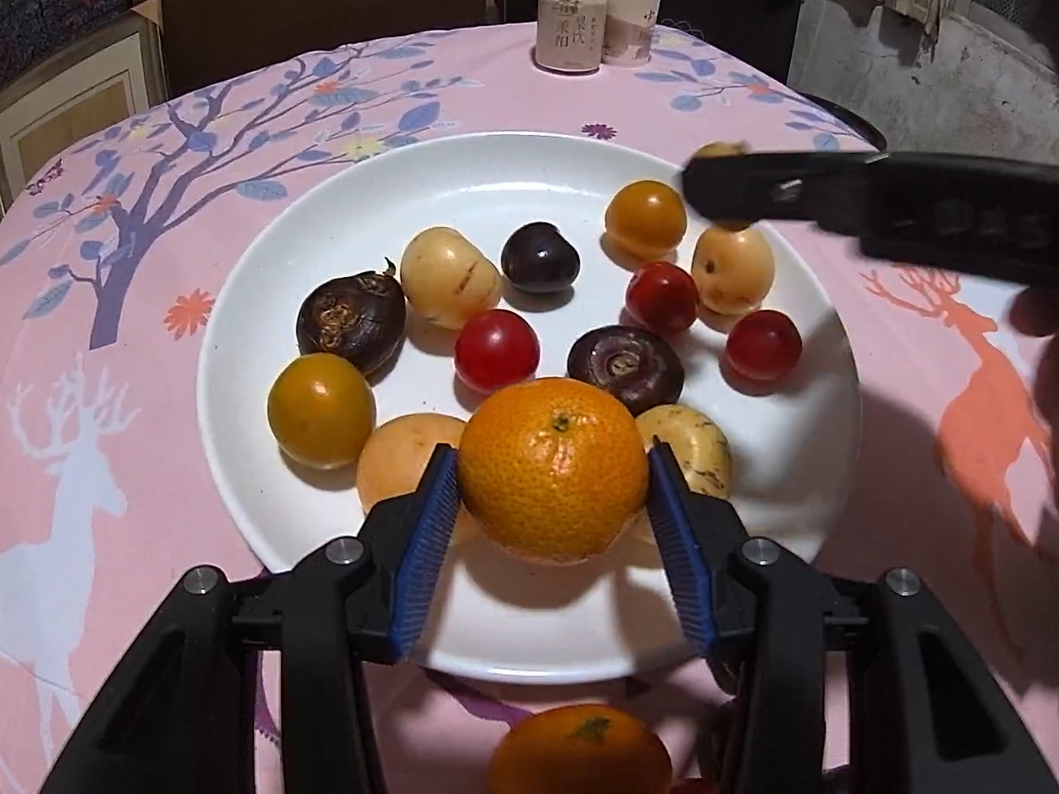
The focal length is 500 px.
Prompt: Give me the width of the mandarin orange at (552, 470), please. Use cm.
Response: 4.4 centimeters

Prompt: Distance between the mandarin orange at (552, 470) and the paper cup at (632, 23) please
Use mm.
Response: 471 millimeters

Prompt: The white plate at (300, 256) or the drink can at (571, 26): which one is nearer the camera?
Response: The white plate

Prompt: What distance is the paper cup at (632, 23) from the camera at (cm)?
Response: 42.0 centimeters

